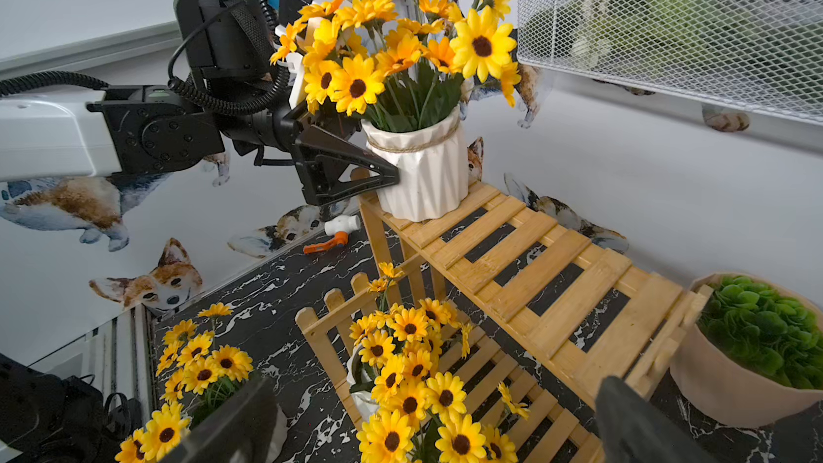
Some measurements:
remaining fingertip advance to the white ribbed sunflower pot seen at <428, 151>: 18.7 cm
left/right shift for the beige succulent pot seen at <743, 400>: 32.2 cm right
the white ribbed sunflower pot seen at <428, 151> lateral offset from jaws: 0.8 cm left
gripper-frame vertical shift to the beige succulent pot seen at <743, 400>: 23.7 cm down
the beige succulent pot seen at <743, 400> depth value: 34.7 cm
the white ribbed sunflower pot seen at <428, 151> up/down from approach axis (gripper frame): 0.7 cm up
